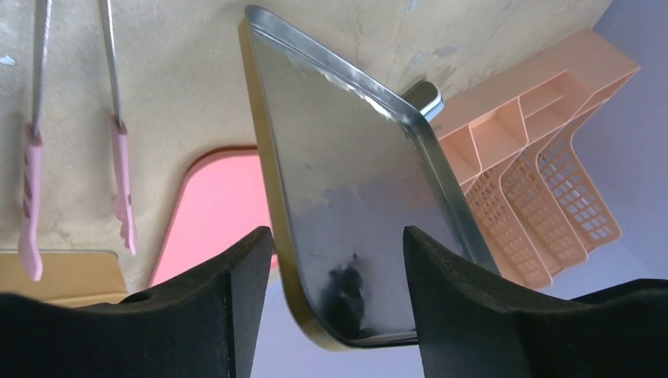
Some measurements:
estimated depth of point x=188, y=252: 40.4 centimeters
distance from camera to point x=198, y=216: 35.5 centimeters
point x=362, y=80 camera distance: 24.7 centimeters
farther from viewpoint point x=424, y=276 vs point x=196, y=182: point x=196, y=182
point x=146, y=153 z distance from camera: 25.2 centimeters
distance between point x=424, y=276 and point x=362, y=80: 17.7 centimeters
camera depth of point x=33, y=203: 21.2 centimeters
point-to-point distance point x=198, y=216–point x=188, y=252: 7.4 centimeters
